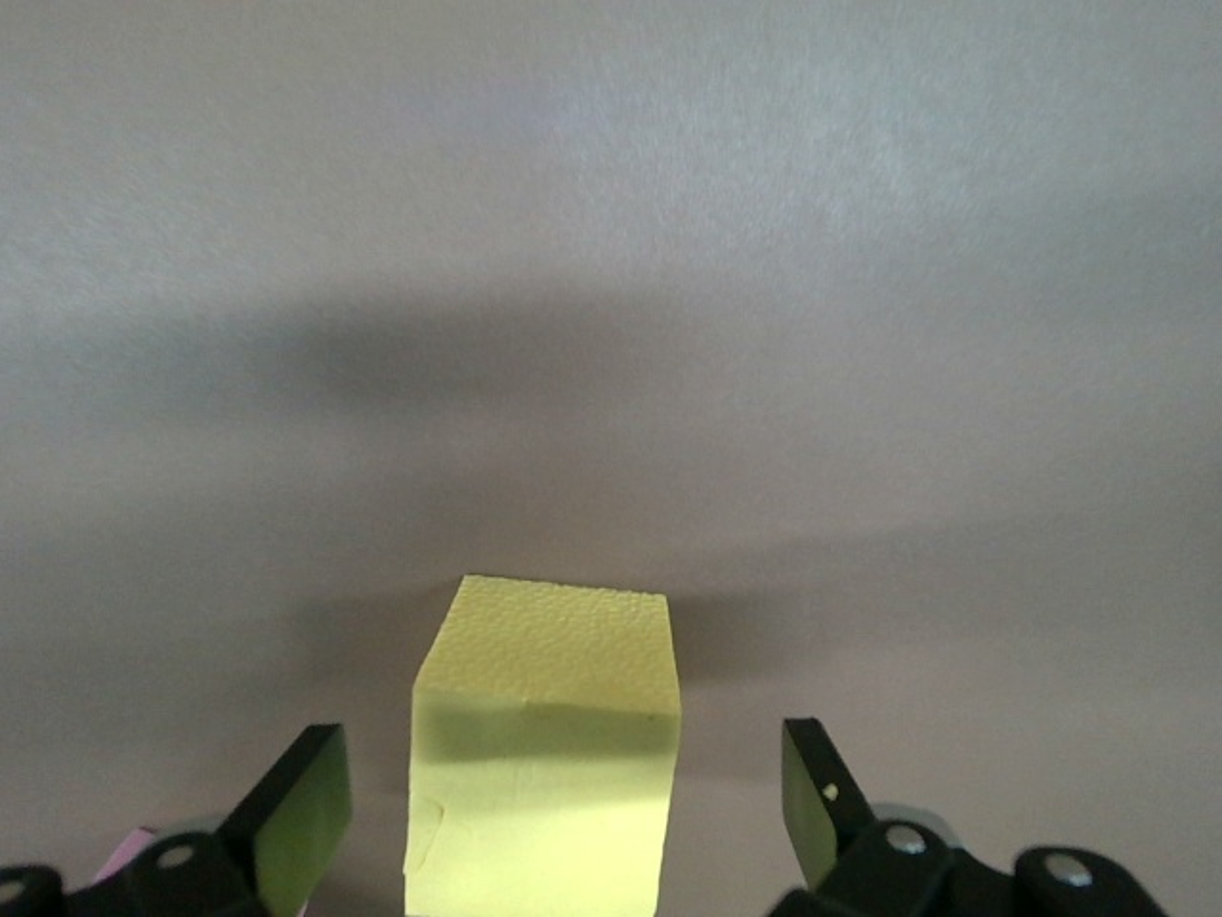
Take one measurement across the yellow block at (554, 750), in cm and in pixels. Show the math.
Actual size ≈ 5.9 cm
Edge pixels: (412, 745), (674, 756)
Size in the image = √((674 - 412)² + (756 - 745)²) = 262 px
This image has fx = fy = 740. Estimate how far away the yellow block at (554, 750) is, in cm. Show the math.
Distance = focal length · actual size / size in the image = 740 · 5.9 / 262 = 16.7 cm
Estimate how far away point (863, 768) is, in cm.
23.3
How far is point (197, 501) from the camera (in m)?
0.208
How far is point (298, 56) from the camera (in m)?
0.177
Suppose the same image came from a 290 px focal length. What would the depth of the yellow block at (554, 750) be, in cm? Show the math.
Distance = focal length · actual size / size in the image = 290 · 5.9 / 262 = 6.5 cm
